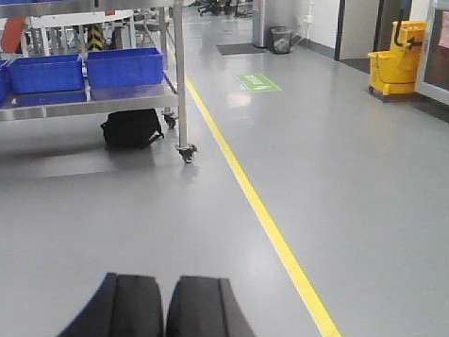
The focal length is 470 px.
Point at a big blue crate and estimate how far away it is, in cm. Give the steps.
Position in the image: (127, 66)
Opposite edges: (87, 70), (163, 64)
Size in the image = sqrt((163 - 87)**2 + (70 - 64)**2) = 76 px
Real size ~ 43.5 cm
Depth = focal length * real size / size in the image = 470 * 43.5 / 76 = 269.0 cm
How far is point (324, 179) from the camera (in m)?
2.303
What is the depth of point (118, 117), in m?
2.818
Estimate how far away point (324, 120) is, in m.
3.123
